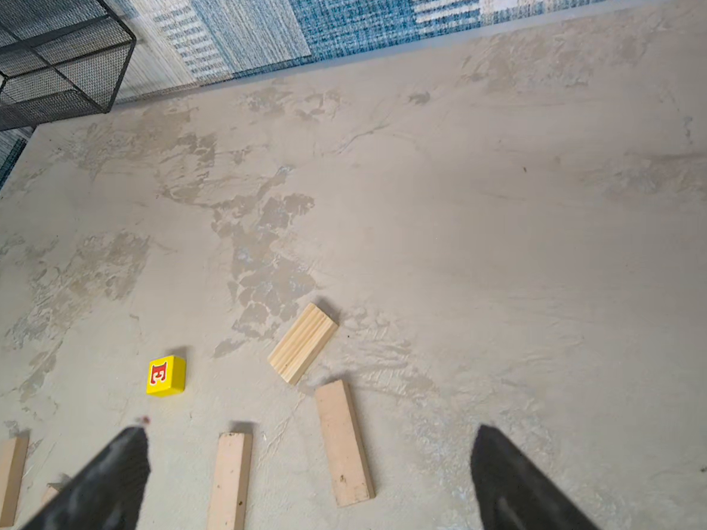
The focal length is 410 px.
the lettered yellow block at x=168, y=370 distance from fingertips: 319 mm
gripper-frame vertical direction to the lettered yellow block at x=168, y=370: down
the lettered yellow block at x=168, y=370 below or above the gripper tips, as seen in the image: above
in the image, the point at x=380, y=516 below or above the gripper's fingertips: below
